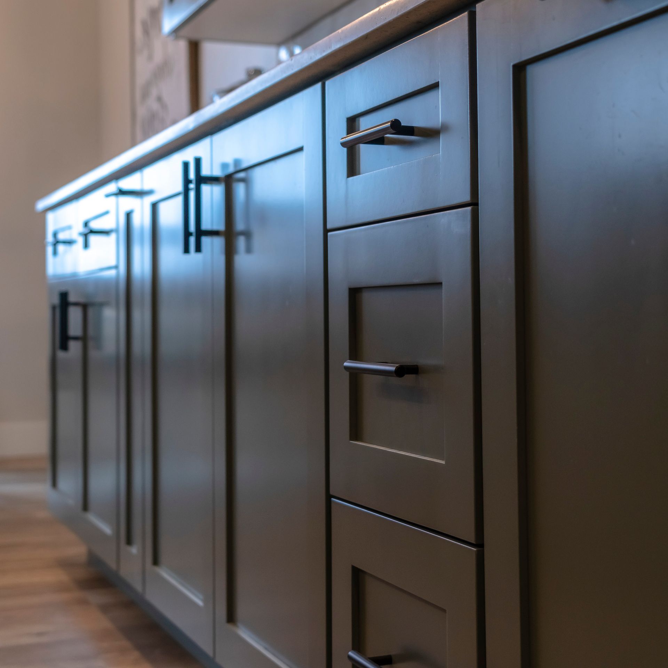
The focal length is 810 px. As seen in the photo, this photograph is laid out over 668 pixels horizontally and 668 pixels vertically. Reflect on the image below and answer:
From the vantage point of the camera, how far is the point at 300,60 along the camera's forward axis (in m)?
1.06

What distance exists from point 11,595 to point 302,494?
144 centimetres

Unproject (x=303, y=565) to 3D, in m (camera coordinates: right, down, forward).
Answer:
(-0.04, 0.32, 1.12)

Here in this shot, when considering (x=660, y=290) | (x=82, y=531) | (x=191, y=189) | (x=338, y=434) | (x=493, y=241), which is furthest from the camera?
(x=82, y=531)

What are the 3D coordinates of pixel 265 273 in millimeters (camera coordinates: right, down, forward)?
(-104, -91, 1228)

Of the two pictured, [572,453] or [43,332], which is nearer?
[572,453]

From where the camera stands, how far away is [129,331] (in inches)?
72.0

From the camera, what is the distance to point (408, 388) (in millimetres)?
888

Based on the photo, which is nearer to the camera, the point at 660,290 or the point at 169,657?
the point at 660,290

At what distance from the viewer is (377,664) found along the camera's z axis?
93 cm

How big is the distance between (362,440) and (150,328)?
0.83 metres

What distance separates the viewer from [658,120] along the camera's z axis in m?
0.61

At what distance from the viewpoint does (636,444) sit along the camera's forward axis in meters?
0.63

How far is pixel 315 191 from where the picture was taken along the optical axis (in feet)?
3.49

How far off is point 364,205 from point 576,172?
324 millimetres

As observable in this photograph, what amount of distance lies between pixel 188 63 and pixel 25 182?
1.75m

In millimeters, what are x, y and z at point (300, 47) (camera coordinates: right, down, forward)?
(-93, -796, 2252)

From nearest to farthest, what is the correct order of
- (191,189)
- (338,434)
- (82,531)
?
(338,434) → (191,189) → (82,531)

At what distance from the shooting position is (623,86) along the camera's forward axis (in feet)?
2.08

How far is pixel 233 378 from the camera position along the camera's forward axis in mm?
1346

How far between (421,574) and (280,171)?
2.01 ft

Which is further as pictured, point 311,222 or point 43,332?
point 43,332

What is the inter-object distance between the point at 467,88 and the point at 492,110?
0.05m
